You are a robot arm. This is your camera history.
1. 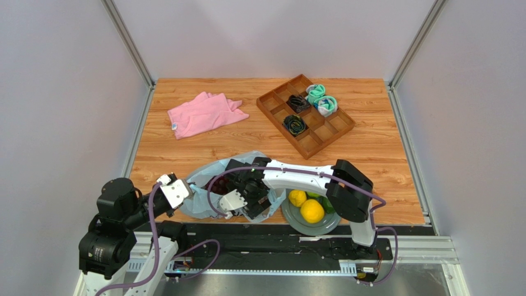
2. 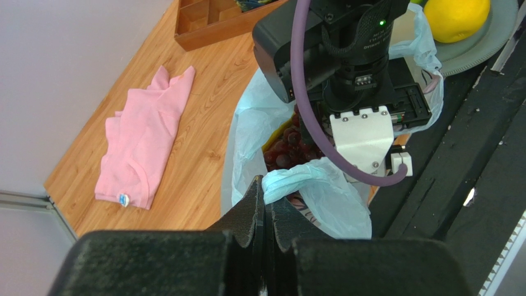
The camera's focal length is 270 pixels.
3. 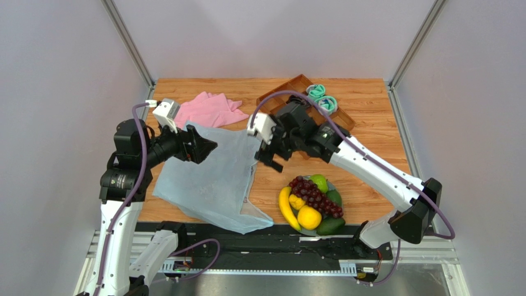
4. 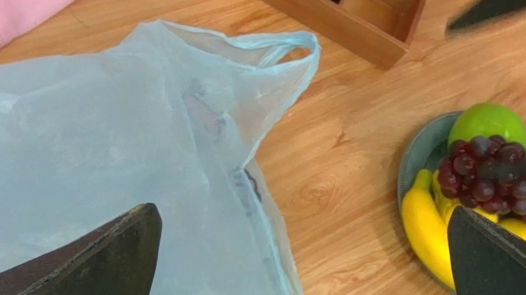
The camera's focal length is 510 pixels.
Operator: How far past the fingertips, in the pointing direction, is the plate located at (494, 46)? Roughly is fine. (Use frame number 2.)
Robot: about 28 cm
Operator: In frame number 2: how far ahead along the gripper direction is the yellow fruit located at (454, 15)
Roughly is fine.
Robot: about 28 cm
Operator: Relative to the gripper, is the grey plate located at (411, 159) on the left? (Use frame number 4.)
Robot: no
